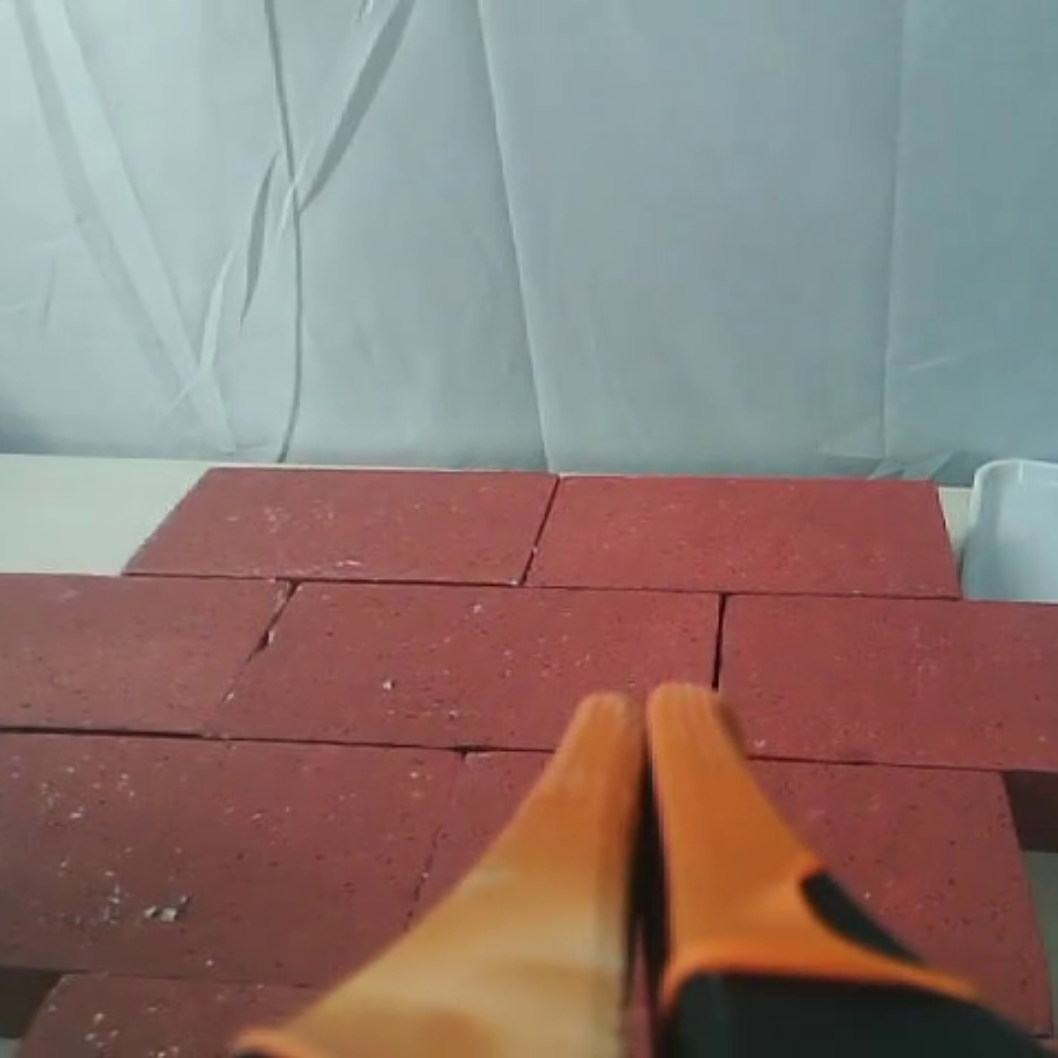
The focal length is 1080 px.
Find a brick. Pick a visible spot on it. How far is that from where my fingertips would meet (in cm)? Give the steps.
Where the fingertips would meet: at (650, 770), depth ≈ 12.0 cm
Brick: at (675, 534), depth ≈ 63.7 cm
Ahead = object depth - fingertip depth = 63.7 - 12.0 = 51.7 cm
Right of the fingertips ≈ 1.2 cm
Down from the fingertips ≈ -0.1 cm
Distance = sqrt(ahead^2 + right^2 + down^2) = sqrt(51.7^2 + 1.2^2 + (-0.1)^2) = 51.7 cm
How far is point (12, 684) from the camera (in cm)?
55.2
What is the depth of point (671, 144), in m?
0.687
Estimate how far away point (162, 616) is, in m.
0.596
